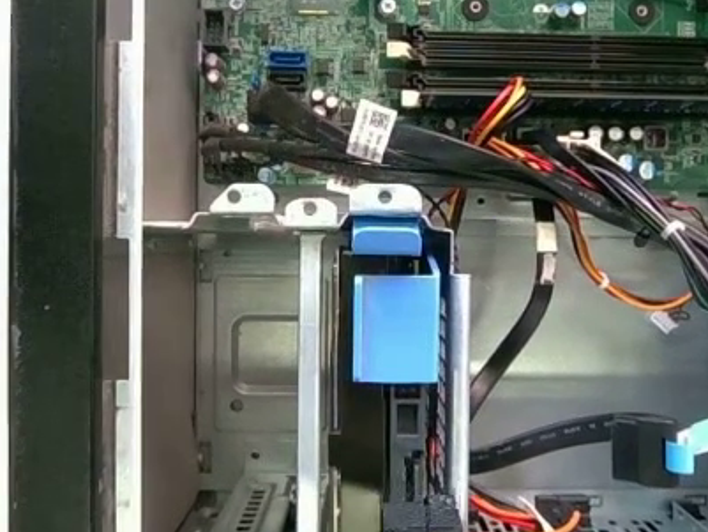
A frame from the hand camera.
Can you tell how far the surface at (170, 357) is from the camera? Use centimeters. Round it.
The camera is 27 cm from the surface at (170, 357).

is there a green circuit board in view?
yes, at the top

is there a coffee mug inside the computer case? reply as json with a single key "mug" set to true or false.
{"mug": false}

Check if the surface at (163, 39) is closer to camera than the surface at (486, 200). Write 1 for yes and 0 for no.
1

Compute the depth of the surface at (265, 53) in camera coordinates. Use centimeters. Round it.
Depth: 31 cm.

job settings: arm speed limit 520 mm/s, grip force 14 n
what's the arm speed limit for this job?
the arm speed limit is 520 mm/s.

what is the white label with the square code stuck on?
it's on the black cables running across the circuit board.

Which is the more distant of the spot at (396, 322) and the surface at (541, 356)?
The surface at (541, 356) is the farther one.

